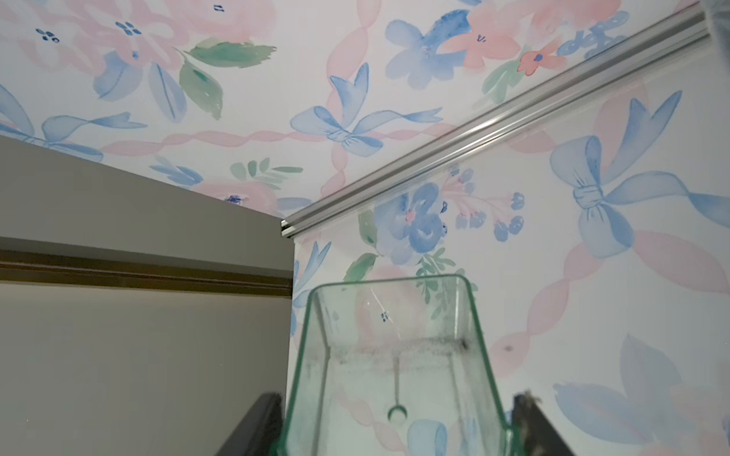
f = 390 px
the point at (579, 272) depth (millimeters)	434
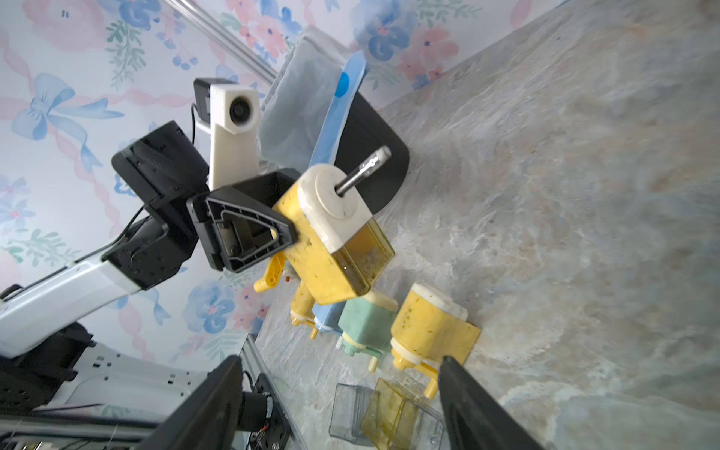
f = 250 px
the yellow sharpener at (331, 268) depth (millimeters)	168
